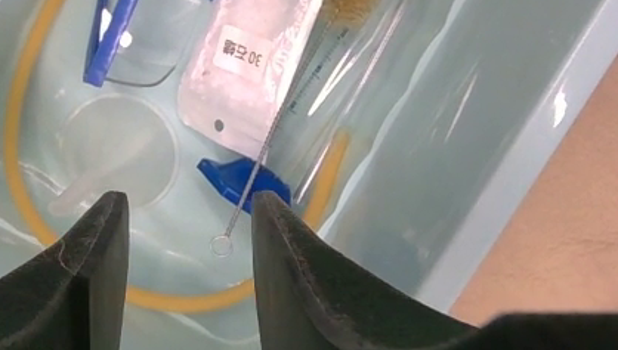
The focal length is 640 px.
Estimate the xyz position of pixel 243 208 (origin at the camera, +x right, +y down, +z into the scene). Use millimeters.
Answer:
(-32, 16, 307)

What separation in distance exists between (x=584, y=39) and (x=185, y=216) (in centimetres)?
21.4

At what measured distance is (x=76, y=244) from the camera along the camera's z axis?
0.335ft

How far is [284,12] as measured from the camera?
0.928ft

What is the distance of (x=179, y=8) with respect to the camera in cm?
30.3

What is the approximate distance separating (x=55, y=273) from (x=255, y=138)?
21.1 cm

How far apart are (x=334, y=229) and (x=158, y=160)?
0.306 ft

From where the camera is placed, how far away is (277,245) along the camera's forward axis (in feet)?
0.36

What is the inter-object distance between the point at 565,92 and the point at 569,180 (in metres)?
0.18

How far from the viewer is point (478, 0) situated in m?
0.26

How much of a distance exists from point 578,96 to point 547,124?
1.0 centimetres

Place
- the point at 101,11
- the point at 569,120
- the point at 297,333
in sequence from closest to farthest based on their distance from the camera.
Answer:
the point at 297,333 → the point at 569,120 → the point at 101,11

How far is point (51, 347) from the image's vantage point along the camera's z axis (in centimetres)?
6.5

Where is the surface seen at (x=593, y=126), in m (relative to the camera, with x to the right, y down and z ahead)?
(0.136, -0.024, 0.338)

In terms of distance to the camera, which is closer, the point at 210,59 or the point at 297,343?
the point at 297,343

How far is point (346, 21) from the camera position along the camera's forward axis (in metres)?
0.29

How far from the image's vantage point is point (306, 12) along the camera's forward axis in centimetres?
28.1

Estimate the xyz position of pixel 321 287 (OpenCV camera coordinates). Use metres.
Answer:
(0.001, 0.015, 0.090)

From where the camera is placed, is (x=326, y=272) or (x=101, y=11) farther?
(x=101, y=11)

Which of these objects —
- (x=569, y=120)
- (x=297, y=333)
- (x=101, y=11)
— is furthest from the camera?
(x=101, y=11)

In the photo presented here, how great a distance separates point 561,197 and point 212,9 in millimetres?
196

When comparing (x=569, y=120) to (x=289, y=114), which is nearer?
(x=569, y=120)

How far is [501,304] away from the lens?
0.36 meters
